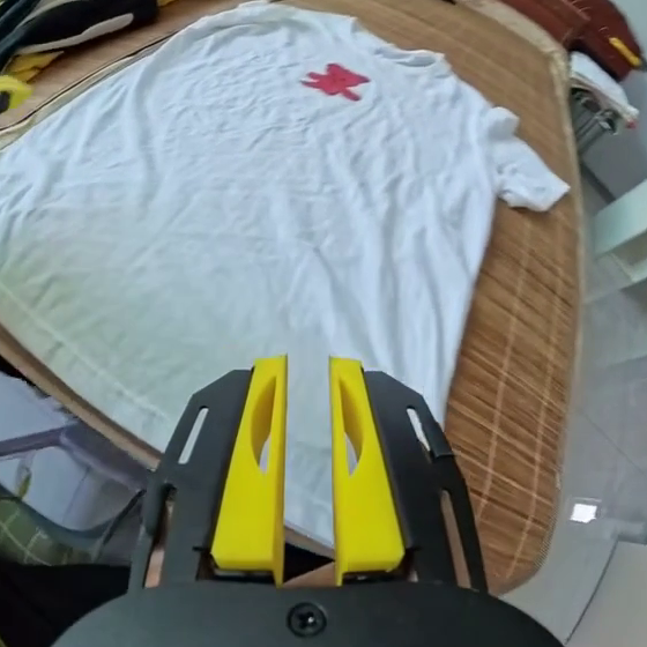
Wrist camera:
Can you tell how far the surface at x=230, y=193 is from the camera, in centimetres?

About 28.2 cm.

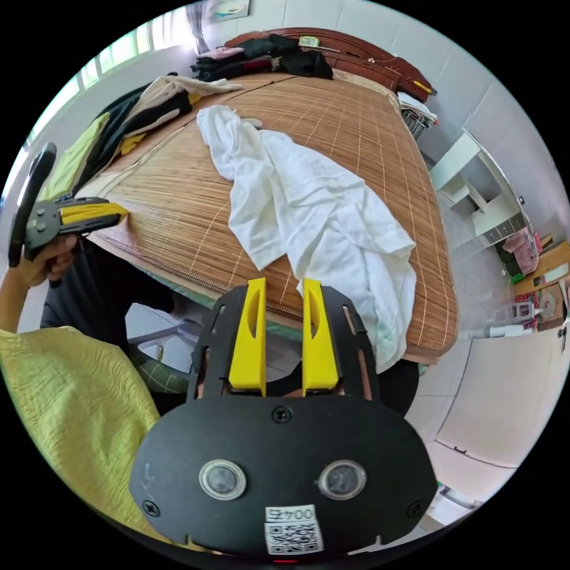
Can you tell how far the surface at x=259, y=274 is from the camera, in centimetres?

About 17.8 cm.

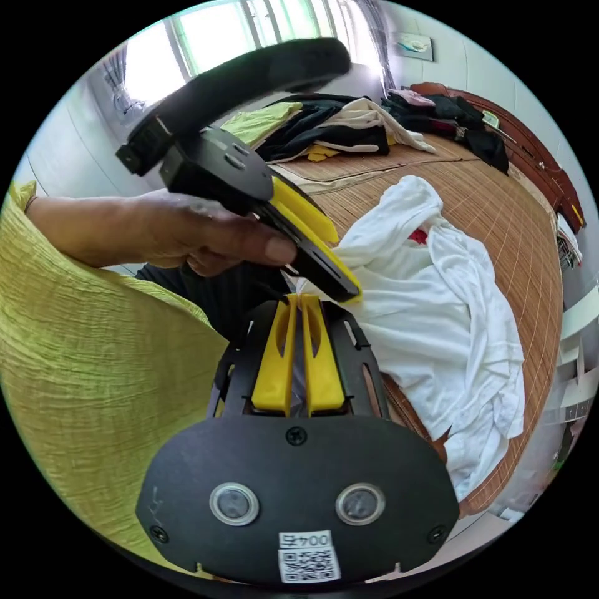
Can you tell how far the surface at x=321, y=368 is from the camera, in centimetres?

About 7.3 cm.

